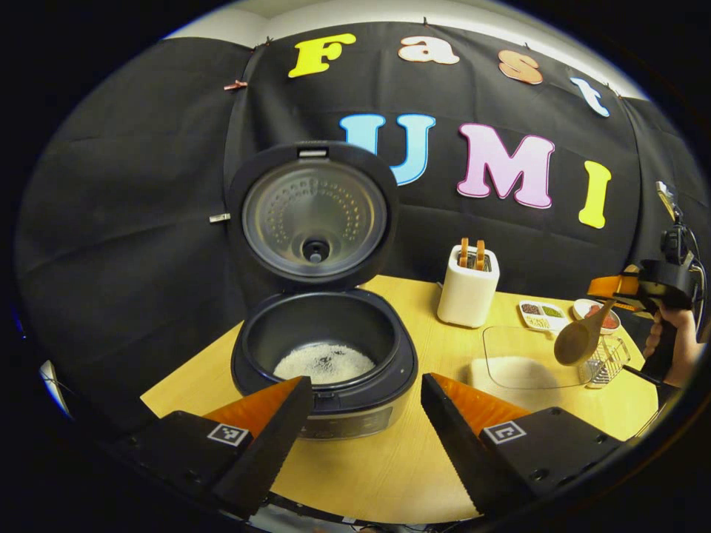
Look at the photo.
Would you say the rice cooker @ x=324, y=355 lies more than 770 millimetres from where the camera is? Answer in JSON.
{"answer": false}
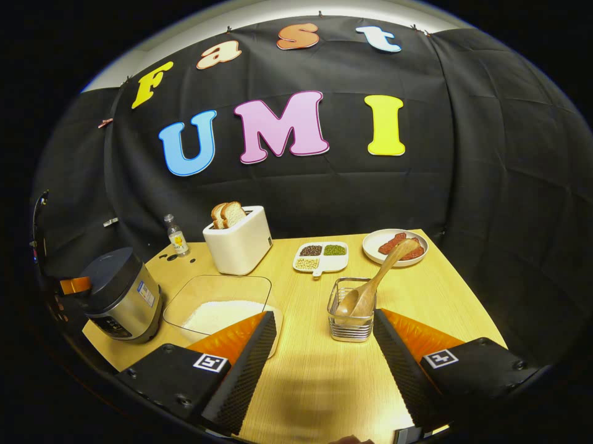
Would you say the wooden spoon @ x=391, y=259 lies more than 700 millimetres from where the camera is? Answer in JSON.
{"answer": false}
